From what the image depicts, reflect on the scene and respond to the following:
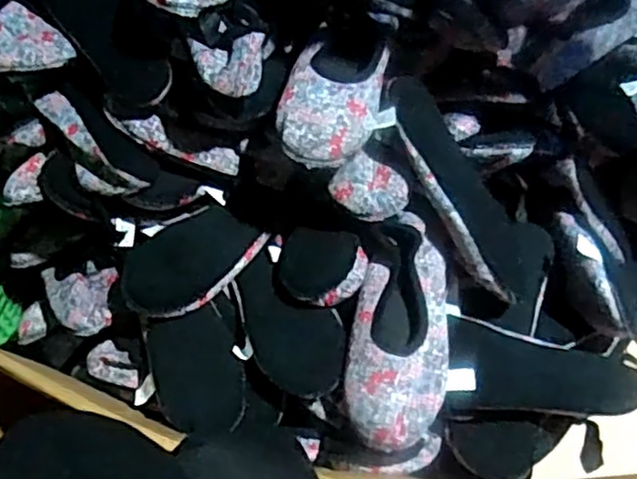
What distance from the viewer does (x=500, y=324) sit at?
732mm

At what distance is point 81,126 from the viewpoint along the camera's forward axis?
722 mm

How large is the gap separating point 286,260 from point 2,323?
1.449ft

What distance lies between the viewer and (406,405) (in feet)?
2.060

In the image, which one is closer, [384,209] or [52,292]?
[384,209]

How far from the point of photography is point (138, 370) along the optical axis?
28.80 inches

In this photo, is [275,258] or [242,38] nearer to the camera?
[242,38]

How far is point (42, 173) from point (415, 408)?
1.538 ft

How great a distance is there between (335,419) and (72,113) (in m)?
0.435

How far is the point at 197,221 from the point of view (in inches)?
29.84

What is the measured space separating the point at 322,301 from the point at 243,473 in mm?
297

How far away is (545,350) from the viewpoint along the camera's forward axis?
681 mm

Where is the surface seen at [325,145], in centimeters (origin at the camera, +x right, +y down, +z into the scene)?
(0.7, -9.2, 65.1)

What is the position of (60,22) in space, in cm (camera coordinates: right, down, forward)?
(-27.3, -23.0, 70.0)

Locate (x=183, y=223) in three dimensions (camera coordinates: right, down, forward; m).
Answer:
(-0.154, -0.019, 0.755)

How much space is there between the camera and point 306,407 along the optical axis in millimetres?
695

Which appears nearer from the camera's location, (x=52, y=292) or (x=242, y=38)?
(x=242, y=38)

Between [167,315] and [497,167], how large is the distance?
0.412 m

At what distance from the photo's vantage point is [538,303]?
0.769m

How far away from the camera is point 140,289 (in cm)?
71.3

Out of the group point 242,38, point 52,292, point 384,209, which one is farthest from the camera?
point 52,292

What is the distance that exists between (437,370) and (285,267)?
0.644ft

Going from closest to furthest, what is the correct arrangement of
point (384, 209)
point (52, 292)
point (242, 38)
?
point (242, 38) → point (384, 209) → point (52, 292)
